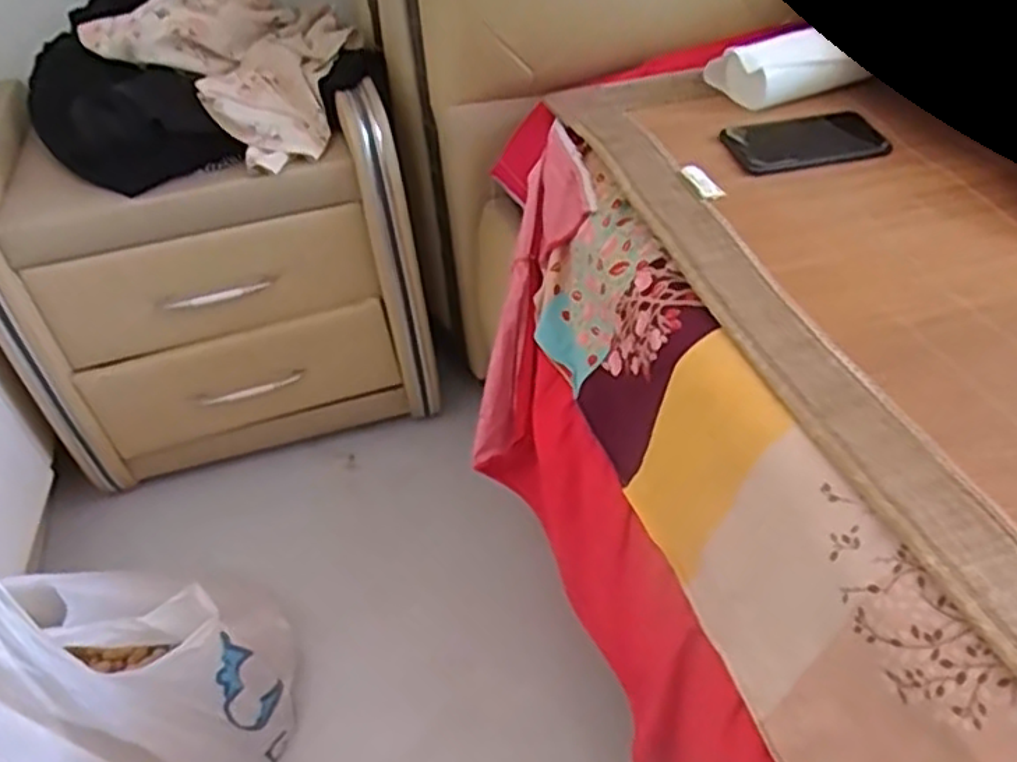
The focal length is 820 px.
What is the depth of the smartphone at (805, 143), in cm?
71.9
